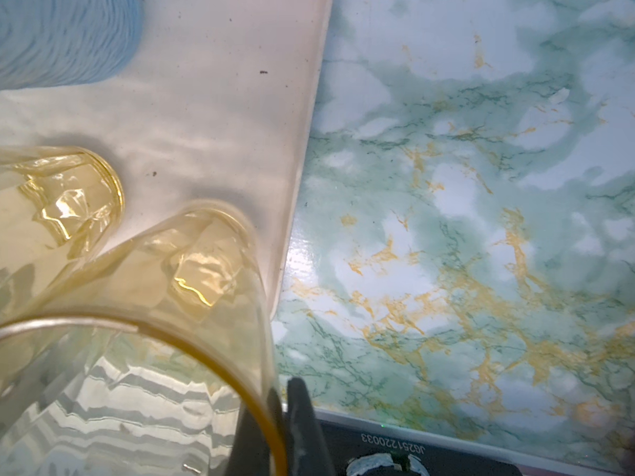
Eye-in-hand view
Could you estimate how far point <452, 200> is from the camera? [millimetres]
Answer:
222 millimetres
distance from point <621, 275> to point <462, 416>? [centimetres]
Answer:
13.3 centimetres
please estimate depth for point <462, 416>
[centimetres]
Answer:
27.8 centimetres
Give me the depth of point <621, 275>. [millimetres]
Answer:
252 millimetres
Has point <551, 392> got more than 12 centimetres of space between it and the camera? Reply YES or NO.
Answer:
YES
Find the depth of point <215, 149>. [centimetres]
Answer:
19.2 centimetres
